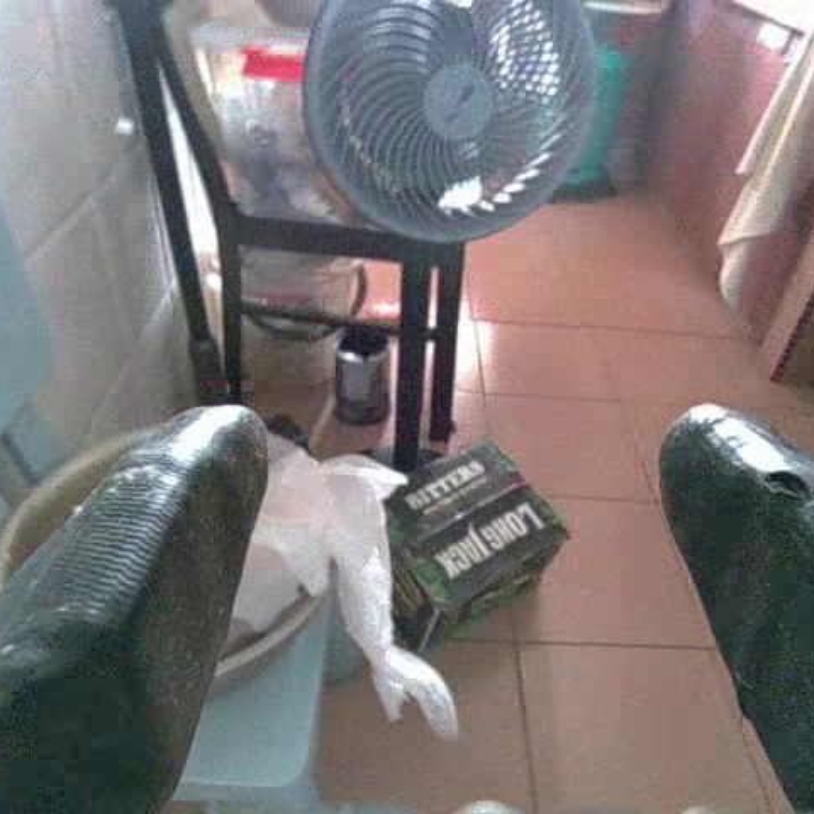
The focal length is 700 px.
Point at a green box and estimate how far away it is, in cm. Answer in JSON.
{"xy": [477, 536], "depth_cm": 90.2}
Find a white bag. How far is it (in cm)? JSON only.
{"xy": [324, 524], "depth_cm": 54.1}
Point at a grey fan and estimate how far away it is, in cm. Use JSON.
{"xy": [451, 100], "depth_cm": 56.5}
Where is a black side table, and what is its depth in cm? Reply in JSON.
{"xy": [418, 341], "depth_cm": 87.7}
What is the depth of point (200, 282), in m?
1.048
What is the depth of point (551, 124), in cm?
59.8
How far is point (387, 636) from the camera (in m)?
0.627
